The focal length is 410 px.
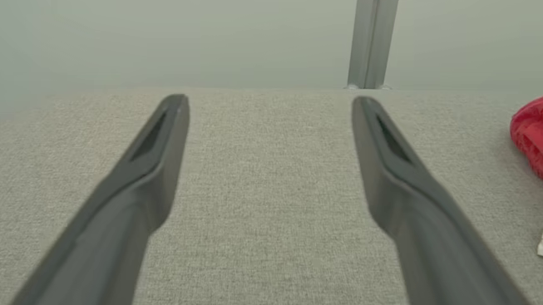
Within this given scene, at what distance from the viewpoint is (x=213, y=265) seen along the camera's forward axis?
280mm

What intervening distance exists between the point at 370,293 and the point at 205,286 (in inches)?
4.03

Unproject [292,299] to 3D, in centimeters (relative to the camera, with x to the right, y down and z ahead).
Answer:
(1.2, 8.9, 26.4)

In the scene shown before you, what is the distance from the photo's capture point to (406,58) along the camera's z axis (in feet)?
2.651

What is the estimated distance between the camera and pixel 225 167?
36.2 cm

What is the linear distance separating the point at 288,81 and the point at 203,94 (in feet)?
1.184

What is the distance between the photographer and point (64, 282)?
0.198 feet

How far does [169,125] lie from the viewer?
0.296 feet

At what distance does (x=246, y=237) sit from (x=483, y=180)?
21.0 cm

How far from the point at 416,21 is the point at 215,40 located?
391mm

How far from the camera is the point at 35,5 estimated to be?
714 millimetres

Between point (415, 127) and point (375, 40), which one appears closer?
point (415, 127)

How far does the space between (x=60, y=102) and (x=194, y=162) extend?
0.236 m

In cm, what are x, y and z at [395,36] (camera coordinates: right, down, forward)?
(24.4, -22.9, 78.1)

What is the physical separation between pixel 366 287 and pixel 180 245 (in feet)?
0.412

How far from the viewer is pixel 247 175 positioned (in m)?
0.352

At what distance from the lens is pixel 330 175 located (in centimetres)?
35.5

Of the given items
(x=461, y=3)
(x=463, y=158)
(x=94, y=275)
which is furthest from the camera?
(x=461, y=3)

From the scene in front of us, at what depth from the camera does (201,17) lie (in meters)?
0.742

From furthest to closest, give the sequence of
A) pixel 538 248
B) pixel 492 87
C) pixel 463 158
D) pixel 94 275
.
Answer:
pixel 492 87
pixel 463 158
pixel 538 248
pixel 94 275

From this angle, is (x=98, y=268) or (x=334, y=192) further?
(x=334, y=192)

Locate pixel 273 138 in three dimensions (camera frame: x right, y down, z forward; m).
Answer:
(0.002, -0.015, 0.402)

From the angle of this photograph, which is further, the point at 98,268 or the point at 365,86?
the point at 365,86
